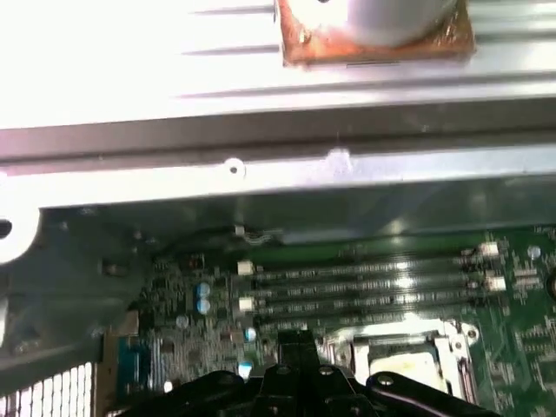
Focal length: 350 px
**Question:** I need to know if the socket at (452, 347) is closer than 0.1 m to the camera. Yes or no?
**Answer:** No.

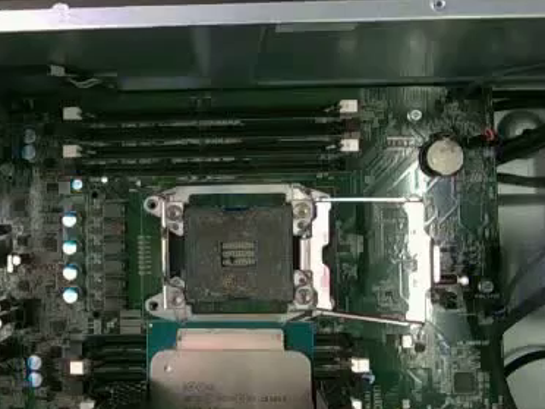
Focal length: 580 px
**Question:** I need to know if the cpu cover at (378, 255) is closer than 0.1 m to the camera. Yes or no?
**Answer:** No.

